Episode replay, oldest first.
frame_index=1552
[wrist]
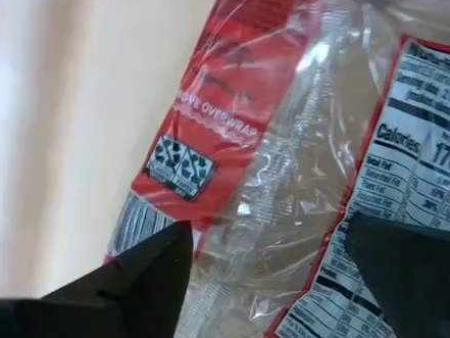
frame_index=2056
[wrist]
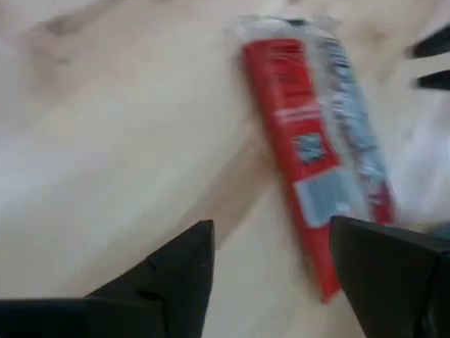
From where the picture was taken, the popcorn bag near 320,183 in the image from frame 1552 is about 10 cm away.
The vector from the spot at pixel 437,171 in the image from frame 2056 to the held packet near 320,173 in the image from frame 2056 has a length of 21 cm.
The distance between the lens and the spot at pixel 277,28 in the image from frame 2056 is 24 cm.
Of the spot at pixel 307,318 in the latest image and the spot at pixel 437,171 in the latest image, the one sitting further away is the spot at pixel 437,171 in the latest image.
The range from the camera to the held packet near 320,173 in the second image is 21 cm.
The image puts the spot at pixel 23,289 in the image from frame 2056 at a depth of 13 cm.
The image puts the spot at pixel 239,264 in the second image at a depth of 18 cm.
